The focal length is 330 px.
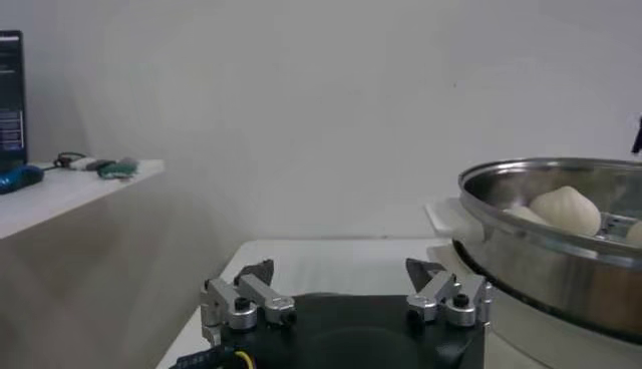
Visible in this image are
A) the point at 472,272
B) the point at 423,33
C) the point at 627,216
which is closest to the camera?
the point at 472,272

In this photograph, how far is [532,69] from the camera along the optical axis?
2.010 feet

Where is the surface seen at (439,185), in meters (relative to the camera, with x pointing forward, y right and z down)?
(0.694, 0.244, -0.006)

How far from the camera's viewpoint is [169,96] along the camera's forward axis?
68.2cm

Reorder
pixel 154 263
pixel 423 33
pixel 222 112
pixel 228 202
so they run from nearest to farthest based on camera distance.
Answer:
pixel 423 33 → pixel 222 112 → pixel 228 202 → pixel 154 263

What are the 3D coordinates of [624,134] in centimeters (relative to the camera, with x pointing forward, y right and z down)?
(64.1, 59.0, -10.4)

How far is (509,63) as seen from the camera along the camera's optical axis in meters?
0.612

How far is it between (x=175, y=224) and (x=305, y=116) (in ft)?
1.308

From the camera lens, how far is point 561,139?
649 mm

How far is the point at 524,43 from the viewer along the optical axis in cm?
60.0

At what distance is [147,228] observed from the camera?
0.778 metres

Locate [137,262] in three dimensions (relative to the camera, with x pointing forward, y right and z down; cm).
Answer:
(80.8, -46.0, 18.4)

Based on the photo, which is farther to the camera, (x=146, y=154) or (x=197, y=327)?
(x=146, y=154)

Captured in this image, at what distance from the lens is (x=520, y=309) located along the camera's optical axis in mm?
281

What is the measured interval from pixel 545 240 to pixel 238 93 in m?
0.589

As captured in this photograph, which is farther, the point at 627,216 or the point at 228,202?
the point at 228,202

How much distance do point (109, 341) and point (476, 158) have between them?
104.2 centimetres

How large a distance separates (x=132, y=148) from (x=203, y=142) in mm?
164

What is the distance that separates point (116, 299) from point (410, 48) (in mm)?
921

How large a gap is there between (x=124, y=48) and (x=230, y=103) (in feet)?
0.777

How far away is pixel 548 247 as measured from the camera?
0.830 feet

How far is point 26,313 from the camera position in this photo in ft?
2.889

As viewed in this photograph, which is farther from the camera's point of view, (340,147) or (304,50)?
(340,147)
